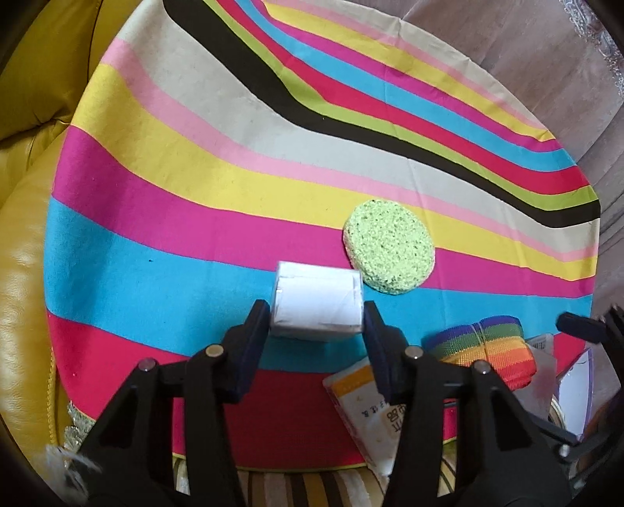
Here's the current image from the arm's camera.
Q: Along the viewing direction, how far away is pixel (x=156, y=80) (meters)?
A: 0.117 meters
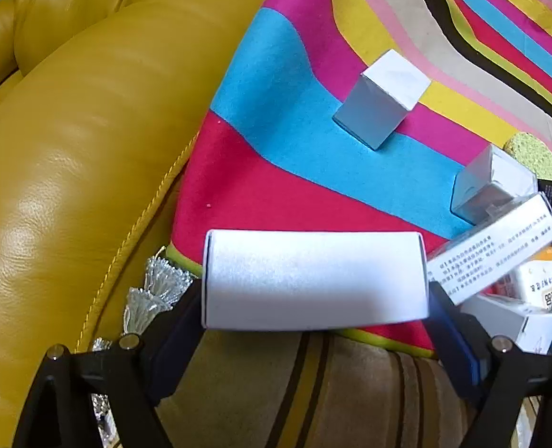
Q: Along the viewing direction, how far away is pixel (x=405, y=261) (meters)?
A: 0.101 meters
